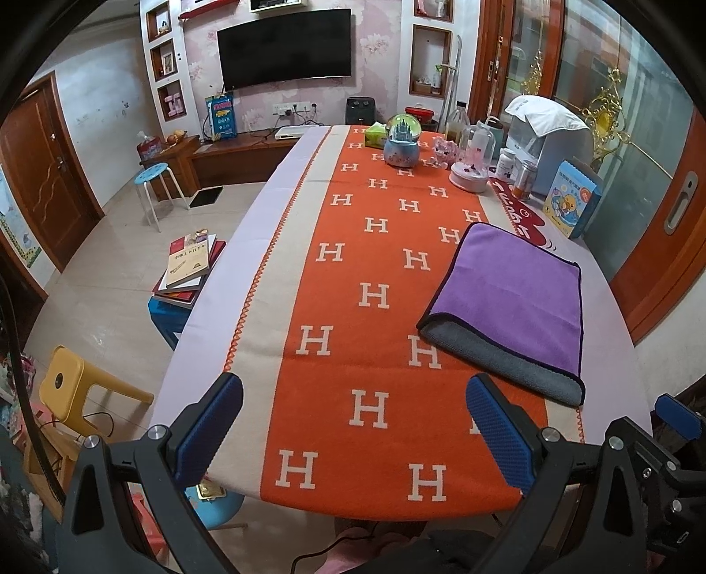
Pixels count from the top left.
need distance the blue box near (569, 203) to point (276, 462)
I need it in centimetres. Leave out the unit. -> 80.8
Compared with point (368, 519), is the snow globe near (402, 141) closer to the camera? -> No
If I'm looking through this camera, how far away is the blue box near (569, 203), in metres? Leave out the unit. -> 0.493
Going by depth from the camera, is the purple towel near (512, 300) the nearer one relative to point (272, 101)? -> Yes
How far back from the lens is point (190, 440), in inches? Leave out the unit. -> 2.5
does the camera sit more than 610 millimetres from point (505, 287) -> No
